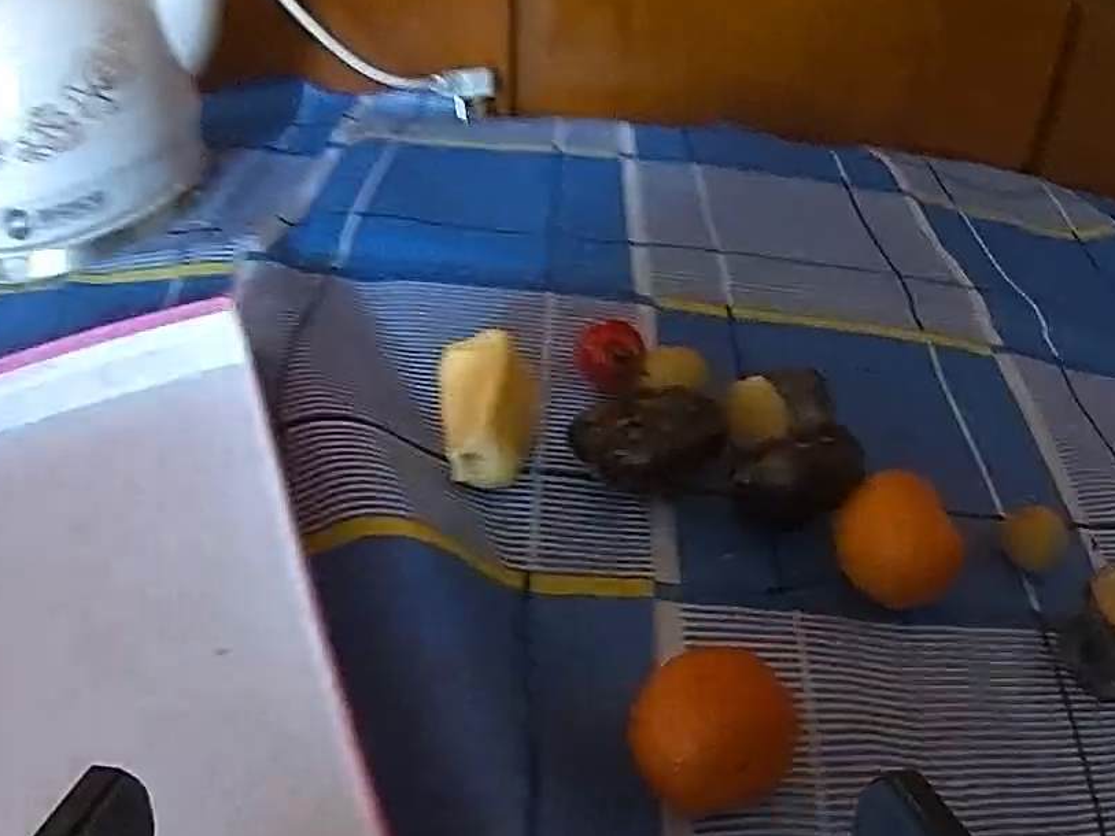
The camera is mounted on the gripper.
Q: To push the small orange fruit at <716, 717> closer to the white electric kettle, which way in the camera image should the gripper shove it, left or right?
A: left
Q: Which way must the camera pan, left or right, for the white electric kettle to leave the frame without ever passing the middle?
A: right
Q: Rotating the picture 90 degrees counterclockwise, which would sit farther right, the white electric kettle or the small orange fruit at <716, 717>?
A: the small orange fruit
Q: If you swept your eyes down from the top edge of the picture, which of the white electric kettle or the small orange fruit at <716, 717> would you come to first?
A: the white electric kettle
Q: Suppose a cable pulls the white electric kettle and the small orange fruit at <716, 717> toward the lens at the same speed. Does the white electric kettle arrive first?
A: no
